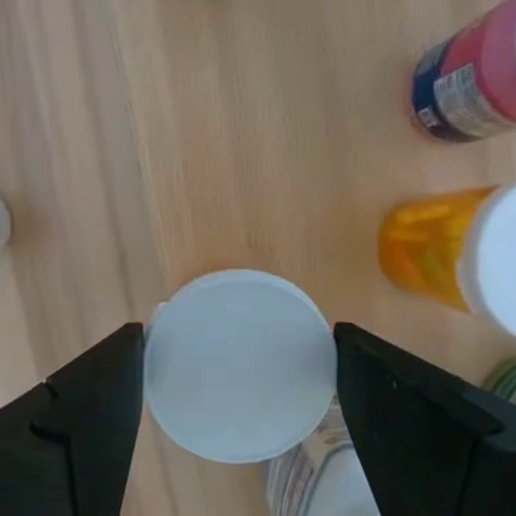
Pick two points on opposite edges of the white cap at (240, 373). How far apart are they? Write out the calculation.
Actual span ≈ 4.7 cm
Edges: (240, 271), (240, 462)
Span in pixels = 462 − 271 = 191 px
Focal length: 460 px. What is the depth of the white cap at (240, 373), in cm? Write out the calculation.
Distance = focal length × actual span ÷ span in pixels = 460 × 4.7 ÷ 191 = 11.3 cm
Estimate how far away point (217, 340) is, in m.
0.11
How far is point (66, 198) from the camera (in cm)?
21.8
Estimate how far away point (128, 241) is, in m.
0.22
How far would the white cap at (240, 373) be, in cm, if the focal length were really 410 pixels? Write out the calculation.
Distance = focal length × actual span ÷ span in pixels = 410 × 4.7 ÷ 191 = 10.1 cm
